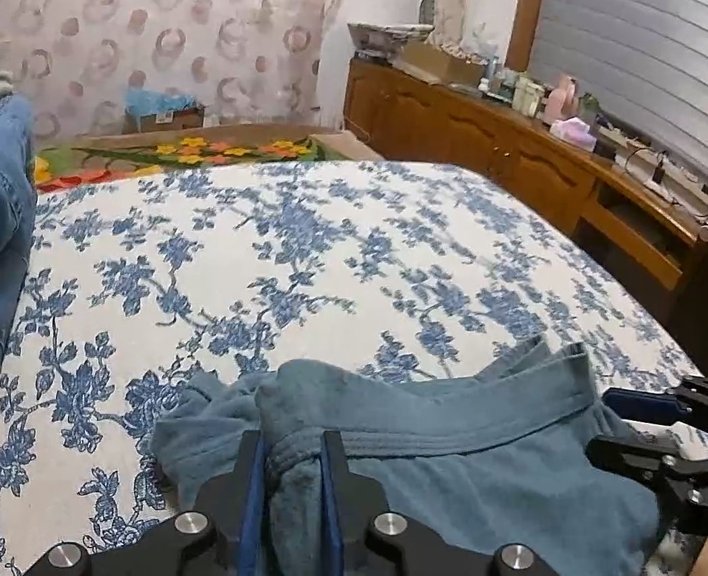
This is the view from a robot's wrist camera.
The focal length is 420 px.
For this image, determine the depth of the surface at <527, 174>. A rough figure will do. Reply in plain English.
The surface at <527, 174> appears at a camera distance of 1.40m.
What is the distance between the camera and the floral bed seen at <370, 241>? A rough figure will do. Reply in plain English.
The z-distance from the camera to the floral bed seen at <370, 241> is 0.32m.
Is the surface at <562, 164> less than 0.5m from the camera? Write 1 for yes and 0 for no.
0
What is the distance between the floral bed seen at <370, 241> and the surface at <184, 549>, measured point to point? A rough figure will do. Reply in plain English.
A straight line from the floral bed seen at <370, 241> to the surface at <184, 549> would be 0.27m long.
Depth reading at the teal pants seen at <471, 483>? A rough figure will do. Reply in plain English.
From the viewpoint of this photo, the teal pants seen at <471, 483> is 0.15m away.
